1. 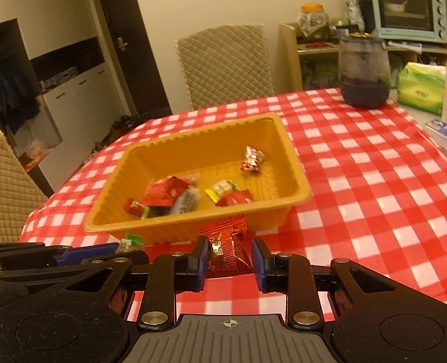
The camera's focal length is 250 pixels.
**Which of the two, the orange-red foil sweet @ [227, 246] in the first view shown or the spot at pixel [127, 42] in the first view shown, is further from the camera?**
The spot at pixel [127, 42] in the first view shown

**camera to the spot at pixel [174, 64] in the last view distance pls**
1.39 meters

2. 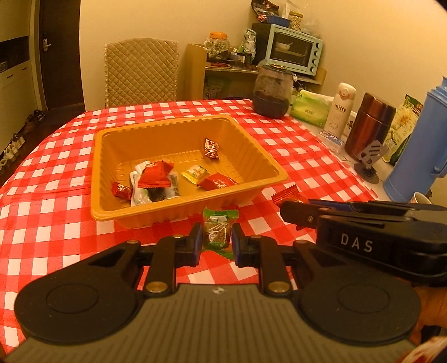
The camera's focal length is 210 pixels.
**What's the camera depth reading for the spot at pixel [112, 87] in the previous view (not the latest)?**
2.93 meters

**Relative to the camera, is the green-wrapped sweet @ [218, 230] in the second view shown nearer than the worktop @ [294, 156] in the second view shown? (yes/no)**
Yes

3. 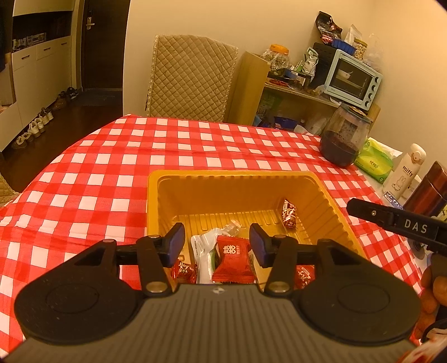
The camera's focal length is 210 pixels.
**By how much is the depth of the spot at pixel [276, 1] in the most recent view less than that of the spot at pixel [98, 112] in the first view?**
1.73 meters

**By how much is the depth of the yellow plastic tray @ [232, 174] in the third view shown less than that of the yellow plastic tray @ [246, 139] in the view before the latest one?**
0.08 meters

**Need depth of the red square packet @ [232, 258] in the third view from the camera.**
0.21 meters

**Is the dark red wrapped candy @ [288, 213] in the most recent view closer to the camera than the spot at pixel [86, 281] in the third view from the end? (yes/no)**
No

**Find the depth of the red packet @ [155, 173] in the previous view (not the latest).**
0.29 meters

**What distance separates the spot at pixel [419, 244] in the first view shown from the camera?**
0.23 meters

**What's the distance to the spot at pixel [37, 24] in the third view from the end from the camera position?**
1.61 meters

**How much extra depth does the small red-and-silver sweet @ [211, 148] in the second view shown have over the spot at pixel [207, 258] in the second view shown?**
0.16 meters

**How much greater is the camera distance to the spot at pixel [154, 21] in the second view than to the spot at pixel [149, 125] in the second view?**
0.65 meters

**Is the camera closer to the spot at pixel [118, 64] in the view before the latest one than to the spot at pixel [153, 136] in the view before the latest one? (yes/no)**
No

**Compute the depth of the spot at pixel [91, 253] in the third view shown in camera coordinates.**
0.08 meters

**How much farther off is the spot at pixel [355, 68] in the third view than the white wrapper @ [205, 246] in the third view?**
0.70 meters

